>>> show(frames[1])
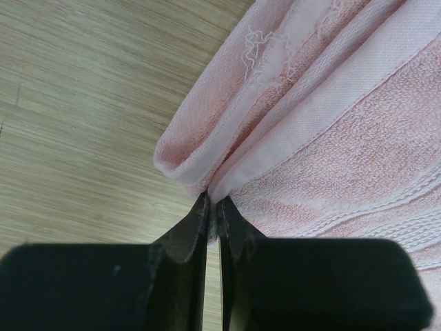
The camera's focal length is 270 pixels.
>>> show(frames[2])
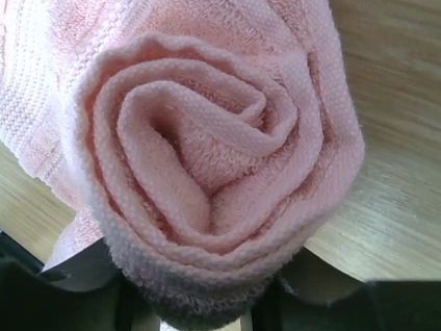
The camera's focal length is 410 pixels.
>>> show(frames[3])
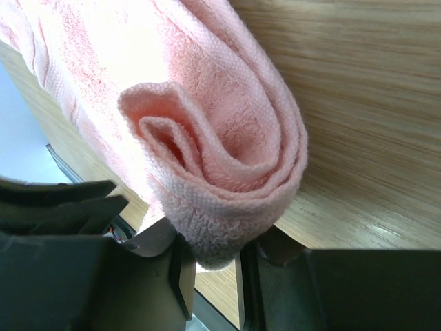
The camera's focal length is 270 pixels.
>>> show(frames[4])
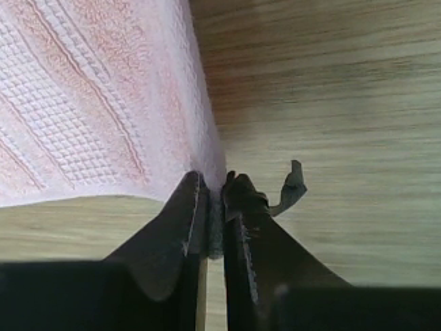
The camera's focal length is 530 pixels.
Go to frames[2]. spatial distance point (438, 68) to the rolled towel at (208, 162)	61 millimeters
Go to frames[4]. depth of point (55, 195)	222 millimeters
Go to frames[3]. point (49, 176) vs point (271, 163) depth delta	677 millimeters
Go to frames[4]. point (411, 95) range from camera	139 millimeters
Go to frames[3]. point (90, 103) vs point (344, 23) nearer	point (344, 23)
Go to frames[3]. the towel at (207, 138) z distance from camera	91 millimeters
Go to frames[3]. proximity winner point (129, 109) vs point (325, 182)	point (129, 109)
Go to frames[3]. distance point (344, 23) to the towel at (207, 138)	54 millimeters
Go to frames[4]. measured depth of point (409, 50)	130 millimeters
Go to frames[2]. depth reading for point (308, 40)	103 millimeters
